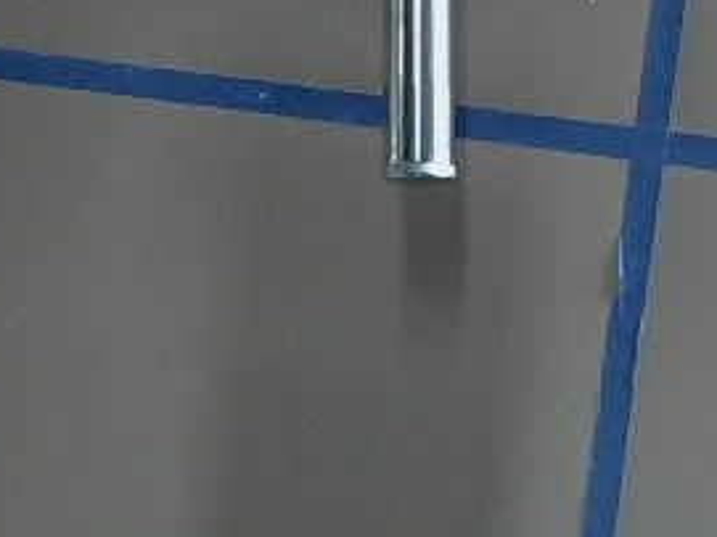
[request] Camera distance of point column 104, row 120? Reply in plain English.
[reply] The camera is 0.389 meters from point column 104, row 120.
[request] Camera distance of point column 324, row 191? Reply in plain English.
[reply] Its depth is about 0.376 meters.
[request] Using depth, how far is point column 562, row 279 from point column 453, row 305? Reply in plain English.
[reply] Estimated: 0.034 meters.
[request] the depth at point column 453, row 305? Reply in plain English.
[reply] Estimated at 0.369 meters.
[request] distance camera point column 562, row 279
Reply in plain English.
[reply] About 0.362 meters.
